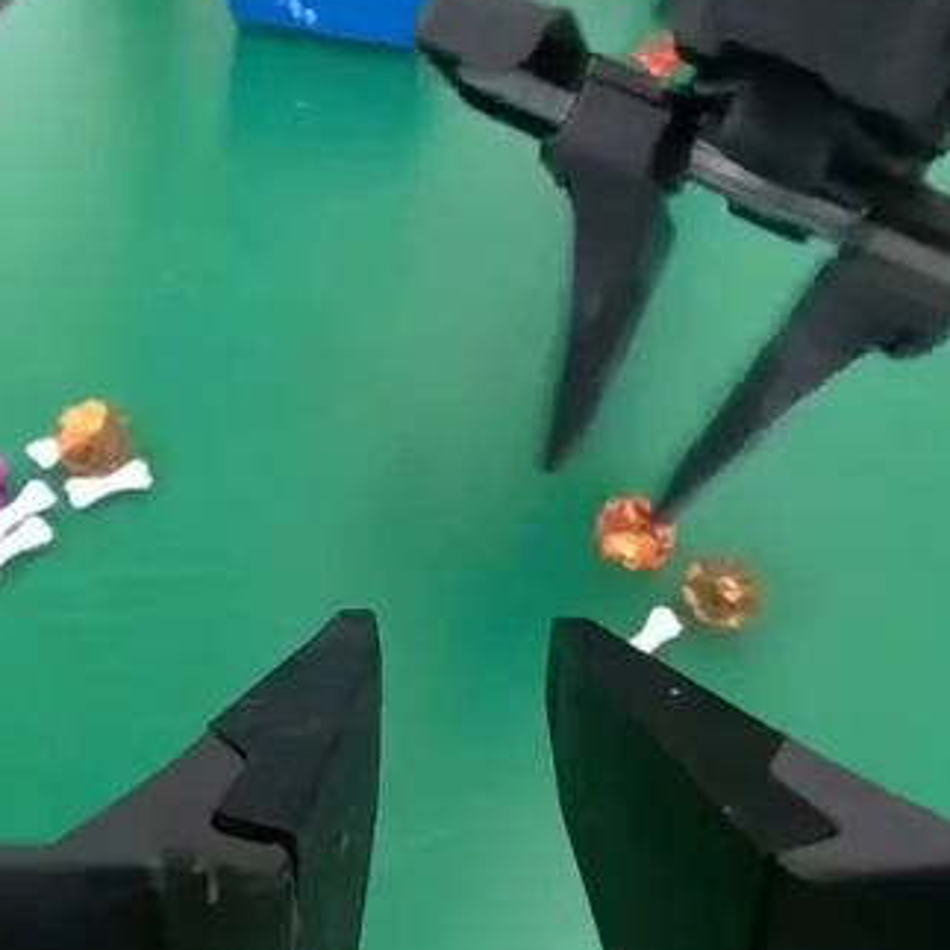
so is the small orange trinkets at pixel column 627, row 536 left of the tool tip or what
no
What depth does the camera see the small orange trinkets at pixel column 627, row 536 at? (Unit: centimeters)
30.6
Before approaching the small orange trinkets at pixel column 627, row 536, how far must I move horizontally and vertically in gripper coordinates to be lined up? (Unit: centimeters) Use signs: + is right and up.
6.7, -6.6
